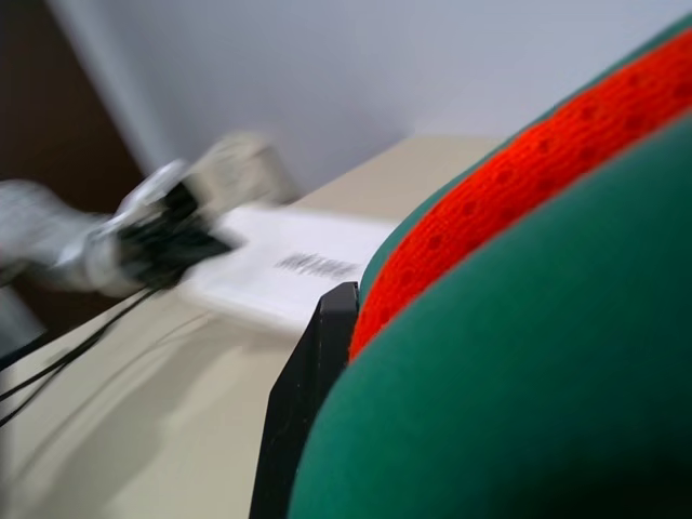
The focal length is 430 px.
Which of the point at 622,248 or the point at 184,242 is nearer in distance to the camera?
the point at 622,248

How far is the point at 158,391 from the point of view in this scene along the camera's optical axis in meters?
0.412

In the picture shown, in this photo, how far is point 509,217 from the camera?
0.076m

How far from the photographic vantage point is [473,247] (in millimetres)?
78

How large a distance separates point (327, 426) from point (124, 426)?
1.278 ft

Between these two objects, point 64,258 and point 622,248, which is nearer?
point 622,248

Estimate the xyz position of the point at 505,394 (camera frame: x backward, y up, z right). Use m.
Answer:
(-0.062, -0.020, 0.024)

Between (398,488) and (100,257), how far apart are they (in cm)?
36.8

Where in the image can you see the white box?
(297, 265)

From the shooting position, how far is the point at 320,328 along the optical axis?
86mm

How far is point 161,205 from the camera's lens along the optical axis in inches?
14.17

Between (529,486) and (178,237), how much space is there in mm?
351

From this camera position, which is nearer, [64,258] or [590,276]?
[590,276]

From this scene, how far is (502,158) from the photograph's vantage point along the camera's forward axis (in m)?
0.079

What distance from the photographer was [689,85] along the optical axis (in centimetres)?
6.7

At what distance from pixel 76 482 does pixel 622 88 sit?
439 mm

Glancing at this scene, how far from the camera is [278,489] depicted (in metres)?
0.082

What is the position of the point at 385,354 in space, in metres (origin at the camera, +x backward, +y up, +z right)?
(-0.072, -0.016, 0.008)
